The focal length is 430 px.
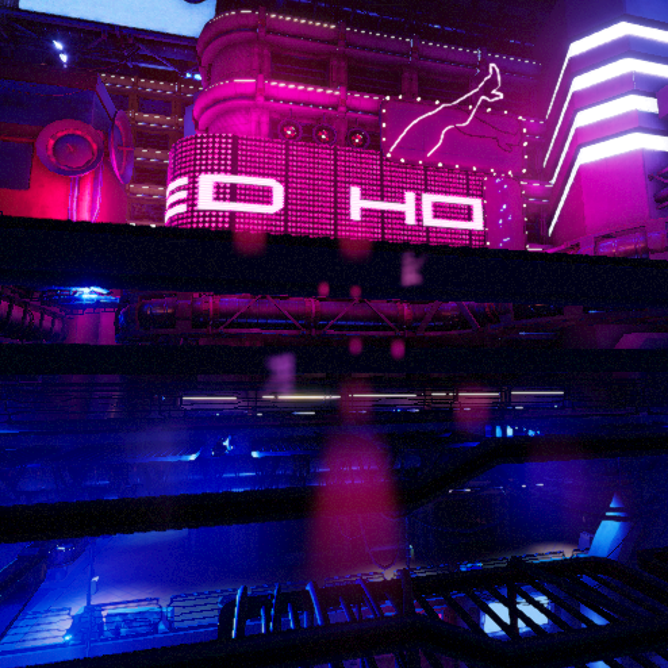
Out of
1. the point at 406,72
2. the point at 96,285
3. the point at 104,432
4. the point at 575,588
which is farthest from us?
the point at 406,72

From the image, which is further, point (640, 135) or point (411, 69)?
point (411, 69)

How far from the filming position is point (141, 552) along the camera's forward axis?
87.1ft

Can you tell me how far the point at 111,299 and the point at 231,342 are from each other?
26.5 feet

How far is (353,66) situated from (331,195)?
416 inches

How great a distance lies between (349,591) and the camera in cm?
299

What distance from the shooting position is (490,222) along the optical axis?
26636 millimetres

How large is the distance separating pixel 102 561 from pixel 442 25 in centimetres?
4692

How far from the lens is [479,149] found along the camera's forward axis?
2710cm

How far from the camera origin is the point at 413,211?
25.8 metres

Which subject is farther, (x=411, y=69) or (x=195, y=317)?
(x=411, y=69)

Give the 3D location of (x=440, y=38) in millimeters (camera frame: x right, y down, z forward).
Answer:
(9769, -27130, 37945)

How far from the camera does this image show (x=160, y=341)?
25.1 metres

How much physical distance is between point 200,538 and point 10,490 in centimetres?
1582

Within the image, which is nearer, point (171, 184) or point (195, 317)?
point (195, 317)

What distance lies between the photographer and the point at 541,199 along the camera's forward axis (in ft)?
95.2

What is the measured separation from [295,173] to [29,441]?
18.8 metres

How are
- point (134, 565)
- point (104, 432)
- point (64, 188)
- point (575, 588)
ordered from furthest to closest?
point (64, 188), point (134, 565), point (104, 432), point (575, 588)

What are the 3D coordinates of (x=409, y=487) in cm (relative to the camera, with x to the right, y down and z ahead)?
(14, 27, 77)

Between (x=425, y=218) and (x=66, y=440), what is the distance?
70.3ft

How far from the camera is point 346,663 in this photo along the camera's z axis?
18.2 meters

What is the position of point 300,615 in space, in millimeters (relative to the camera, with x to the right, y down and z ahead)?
(-1287, 11378, 18204)

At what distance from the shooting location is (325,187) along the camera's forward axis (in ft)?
81.9
